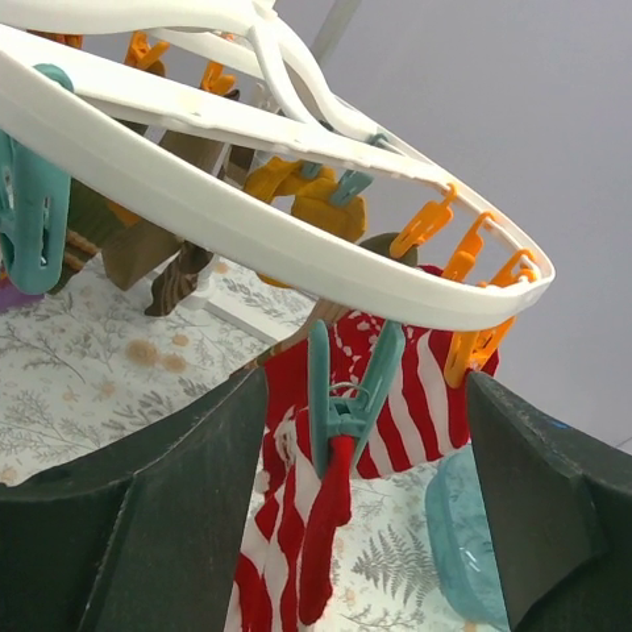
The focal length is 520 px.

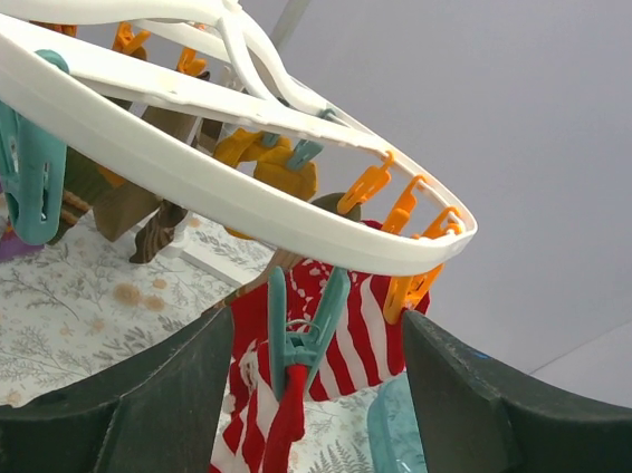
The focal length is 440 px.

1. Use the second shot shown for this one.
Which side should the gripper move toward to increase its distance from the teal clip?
right
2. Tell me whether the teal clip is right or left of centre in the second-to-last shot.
left
